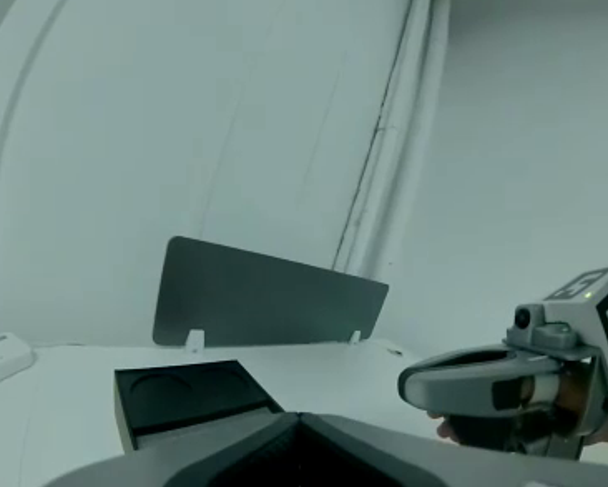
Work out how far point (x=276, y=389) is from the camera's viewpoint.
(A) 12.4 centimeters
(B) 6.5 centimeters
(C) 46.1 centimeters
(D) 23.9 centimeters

C

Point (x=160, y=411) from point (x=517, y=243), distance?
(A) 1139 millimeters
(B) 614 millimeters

A

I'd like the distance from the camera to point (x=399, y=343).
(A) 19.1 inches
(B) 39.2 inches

B

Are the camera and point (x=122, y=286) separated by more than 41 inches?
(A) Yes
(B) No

B

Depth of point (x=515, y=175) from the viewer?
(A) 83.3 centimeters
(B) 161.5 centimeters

A

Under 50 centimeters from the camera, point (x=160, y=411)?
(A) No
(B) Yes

B

